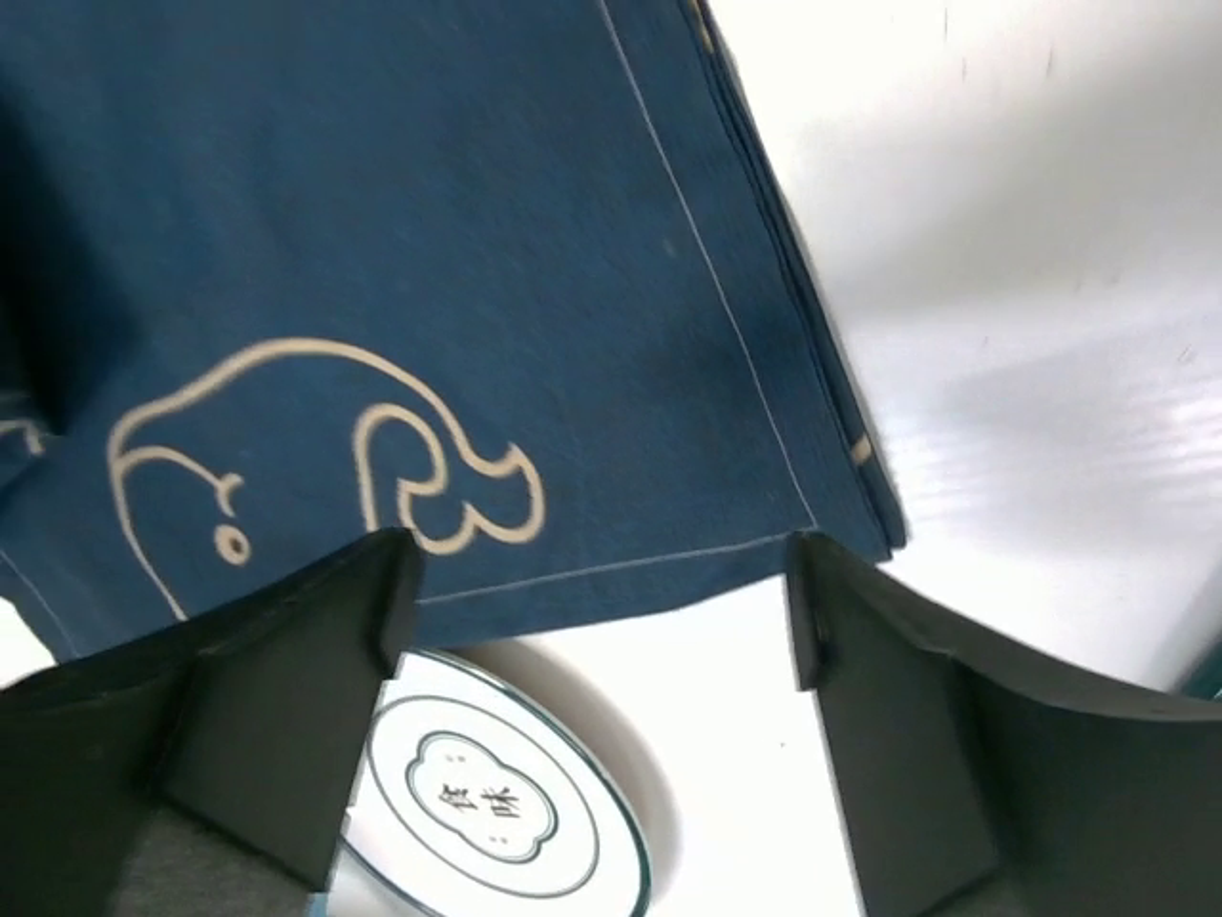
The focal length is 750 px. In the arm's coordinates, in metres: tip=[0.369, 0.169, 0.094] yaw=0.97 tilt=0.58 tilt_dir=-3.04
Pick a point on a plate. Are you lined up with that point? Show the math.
Plate: pixel (487, 812)
Going straight down, the gripper lands at: (713, 415)
Error right in the image ≈ -0.096 m
Error up in the image ≈ -0.209 m
Image right, in the arm's axes = (cos(yaw), sin(yaw)) = (cos(0.97), sin(0.97)) = (0.565, 0.825)
Image up, in the arm's axes = (-sin(yaw), cos(yaw)) = (-0.825, 0.565)
Move = error right * image right + error up * image up = -0.096 * (0.565, 0.825) + (-0.209) * (-0.825, 0.565) = (0.118, -0.197) m
Goal = tip + move = (0.369, 0.169) + (0.118, -0.197) = (0.487, -0.028) m
Length of the move = sqrt(0.118^2 + (-0.197)^2) = 0.230 m
Lined up (within 0.02 m)? 0.230 >= 0.02, so no
